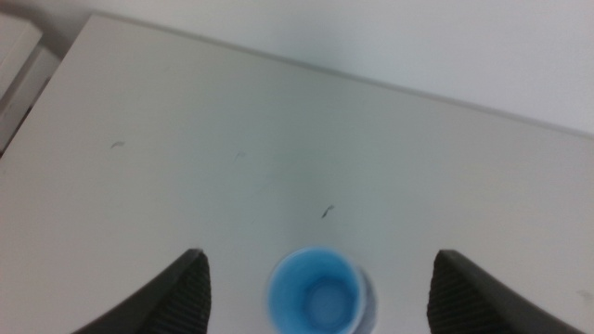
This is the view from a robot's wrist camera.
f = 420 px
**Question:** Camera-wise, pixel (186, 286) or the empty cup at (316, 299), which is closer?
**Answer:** pixel (186, 286)

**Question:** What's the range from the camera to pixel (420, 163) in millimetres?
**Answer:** 379 mm

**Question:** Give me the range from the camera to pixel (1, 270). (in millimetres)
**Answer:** 451 mm

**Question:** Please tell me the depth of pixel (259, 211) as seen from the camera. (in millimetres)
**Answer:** 402 mm

